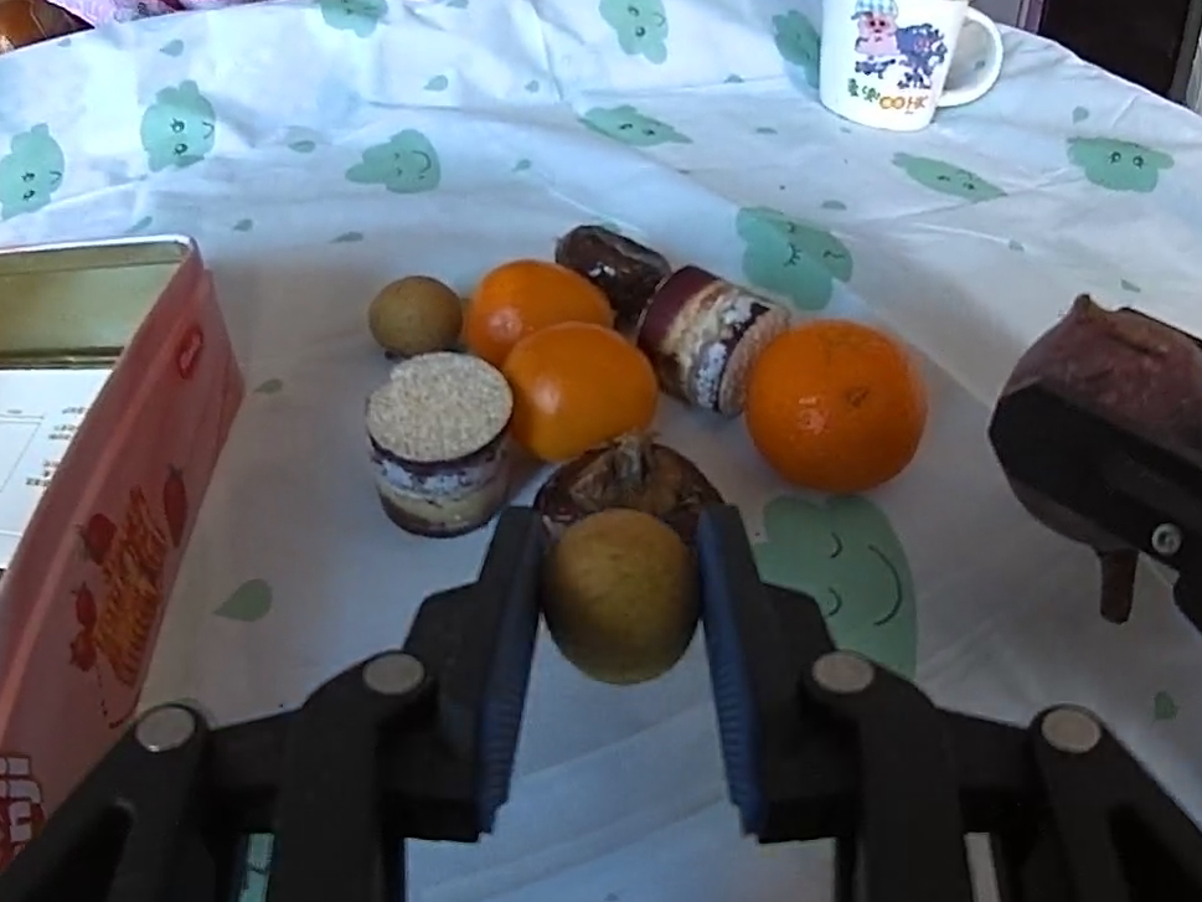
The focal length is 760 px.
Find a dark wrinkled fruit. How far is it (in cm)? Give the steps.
Position in the image: (627, 483)
Edges: (548, 479), (710, 484)
Size in pixels = √((710 - 548)² + (484 - 479)²) = 162 px
Real size ≈ 3.5 cm
Distance = focal length × real size / size in pixels = 760 × 3.5 / 162 = 16.4 cm
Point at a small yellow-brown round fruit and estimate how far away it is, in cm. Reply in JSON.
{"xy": [623, 613], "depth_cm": 10.4}
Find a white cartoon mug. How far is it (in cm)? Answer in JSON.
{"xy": [894, 39], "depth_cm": 39.2}
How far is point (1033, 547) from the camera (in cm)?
17.0
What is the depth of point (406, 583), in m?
0.16
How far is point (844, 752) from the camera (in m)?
0.07
